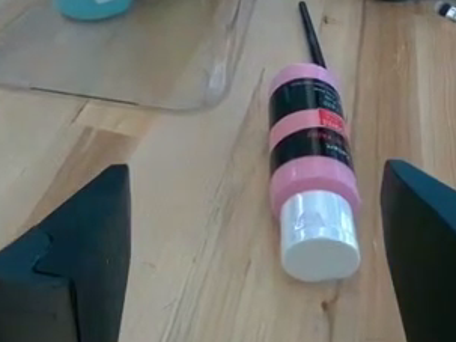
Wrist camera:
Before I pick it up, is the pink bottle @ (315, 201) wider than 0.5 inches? Yes.
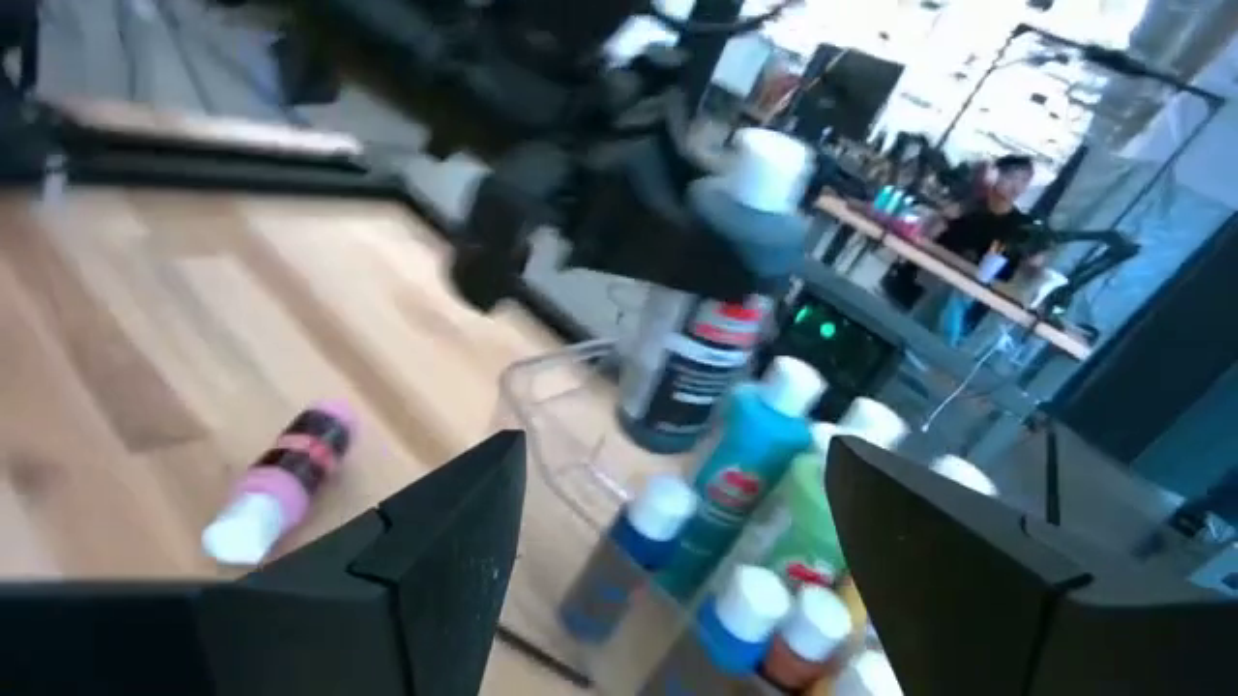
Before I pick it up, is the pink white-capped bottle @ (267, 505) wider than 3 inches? No.
